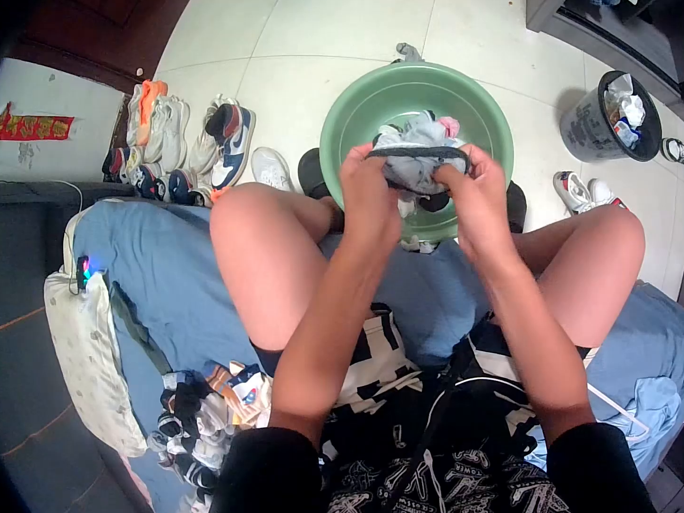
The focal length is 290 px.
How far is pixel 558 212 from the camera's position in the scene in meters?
0.761

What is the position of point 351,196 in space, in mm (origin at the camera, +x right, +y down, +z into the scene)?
(9, -59, 283)

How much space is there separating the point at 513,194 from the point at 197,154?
41.05 inches

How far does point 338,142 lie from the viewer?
692 millimetres

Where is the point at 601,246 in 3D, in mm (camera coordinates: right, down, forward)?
(334, -16, 267)

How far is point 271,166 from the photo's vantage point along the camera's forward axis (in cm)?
82.0

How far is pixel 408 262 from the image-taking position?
56.2cm

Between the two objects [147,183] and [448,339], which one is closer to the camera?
[448,339]

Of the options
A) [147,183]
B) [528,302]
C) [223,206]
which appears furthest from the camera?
[147,183]

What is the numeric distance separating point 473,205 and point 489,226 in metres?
0.026

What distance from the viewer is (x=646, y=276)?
2.374ft

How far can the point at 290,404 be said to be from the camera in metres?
0.311

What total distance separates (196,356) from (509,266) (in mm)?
612

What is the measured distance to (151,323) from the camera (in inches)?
22.56

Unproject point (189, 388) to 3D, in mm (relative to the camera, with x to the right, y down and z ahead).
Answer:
(-343, 272, 517)

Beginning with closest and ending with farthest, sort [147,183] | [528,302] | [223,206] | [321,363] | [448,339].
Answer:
1. [528,302]
2. [321,363]
3. [223,206]
4. [448,339]
5. [147,183]

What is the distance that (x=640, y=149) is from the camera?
455 millimetres

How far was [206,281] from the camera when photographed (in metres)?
0.483

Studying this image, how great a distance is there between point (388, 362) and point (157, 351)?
0.572 m

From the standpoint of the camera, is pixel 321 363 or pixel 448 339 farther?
pixel 448 339

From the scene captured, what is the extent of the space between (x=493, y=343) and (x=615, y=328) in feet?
1.115

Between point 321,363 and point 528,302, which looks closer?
point 528,302

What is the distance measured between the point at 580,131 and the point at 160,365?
133.8 centimetres
